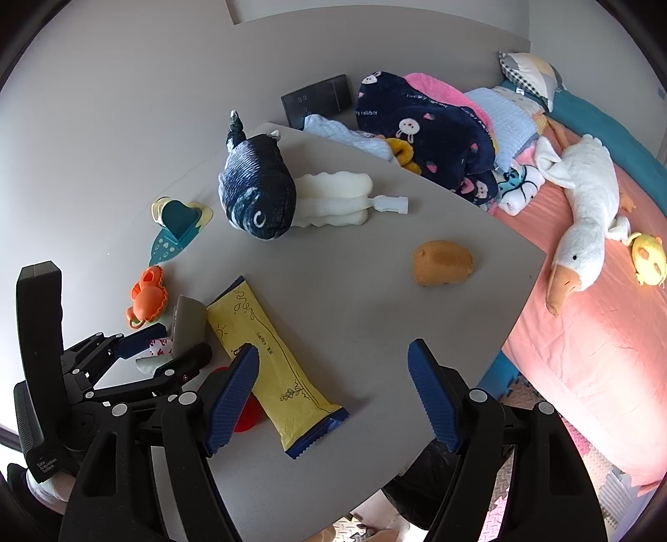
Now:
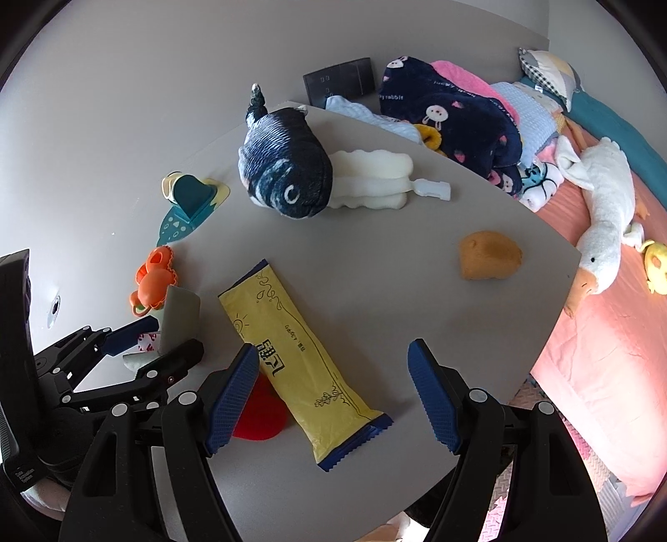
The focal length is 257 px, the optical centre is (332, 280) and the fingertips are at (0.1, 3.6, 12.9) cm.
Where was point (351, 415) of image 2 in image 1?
[311, 407]
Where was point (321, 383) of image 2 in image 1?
[285, 380]
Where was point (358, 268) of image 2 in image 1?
[322, 281]
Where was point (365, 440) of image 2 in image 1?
[326, 431]
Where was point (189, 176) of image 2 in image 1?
[175, 202]
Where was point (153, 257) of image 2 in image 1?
[145, 276]
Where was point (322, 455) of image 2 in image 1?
[288, 443]
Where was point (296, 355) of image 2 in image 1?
[265, 357]
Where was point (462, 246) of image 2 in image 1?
[414, 256]
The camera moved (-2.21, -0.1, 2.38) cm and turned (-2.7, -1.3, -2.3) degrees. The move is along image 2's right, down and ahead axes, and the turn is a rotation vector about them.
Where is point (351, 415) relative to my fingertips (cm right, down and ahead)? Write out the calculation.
In image 1: (311, 407)
Lens distortion: too large to triangulate
Estimated depth ≈ 12.0 cm
Right of the camera ≈ 1.0 cm
Down from the camera ≈ 7.0 cm
From the fingertips = (right, down, depth) − fingertips = (1.0, 7.0, 12.0) − (0.1, 3.6, 12.9) = (0.9, 3.4, -0.9) cm
Between the fingers? no
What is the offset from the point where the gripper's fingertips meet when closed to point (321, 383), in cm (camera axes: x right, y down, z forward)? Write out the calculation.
In image 1: (285, 380)
Lens distortion: small
With the camera's turn undone = (285, 380) rotated by (2.7, 1.3, 2.3) degrees = (288, 364)
Parallax in x = 288 − 321 = -33 px
Pixels from centre = 288 − 332 = -44 px
Depth = (focal length × move right − pixels from centre × move ahead) / parallax = (257 × (-2.21) − (-44) × 2.38) / (-33) = (-567.97 − (-104.72)) / (-33) = -463.25 / (-33) = 14.0 cm
Right of the camera ≈ -0.7 cm
Down from the camera ≈ 5.9 cm
From the fingertips = (right, down, depth) − fingertips = (-0.7, 5.9, 14.0) − (0.1, 3.6, 12.9) = (-0.8, 2.3, 1.1) cm
Between the fingers? no
